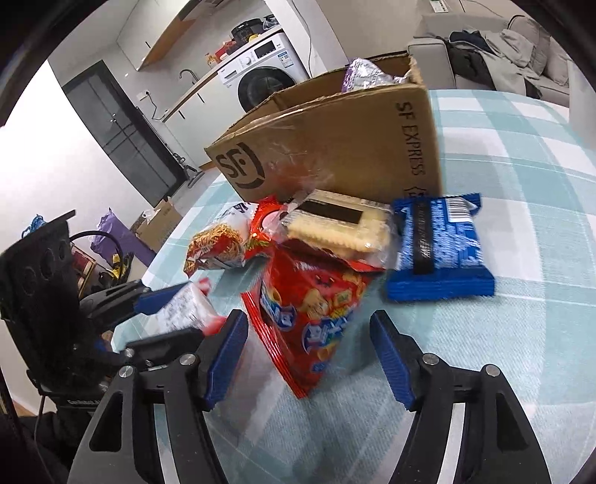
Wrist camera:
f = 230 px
### I need the actual distance from the cracker pack @ (335,223) to the blue packet @ (440,250), not the on-screen one. Tell me briefly.
I get 3 inches.

### Which one is closer up, the cracker pack @ (335,223) or the red crisp bag @ (313,317)? Tell me briefly.
The red crisp bag is closer.

### Not the pixel distance, the real one: how far is the red crisp bag @ (313,317) from point (486,220)? Tell me briefly.
Roughly 6 inches.

### depth from camera for point (301,236)
Tell me briefly.
I'd estimate 6 inches.

### From this vantage point, how far off is point (341,420)? Tell me briefly.
4 inches or so.

### Point (486,220) and point (441,388): which of them is farther from the lens? Tell me briefly.
Point (486,220) is more distant.

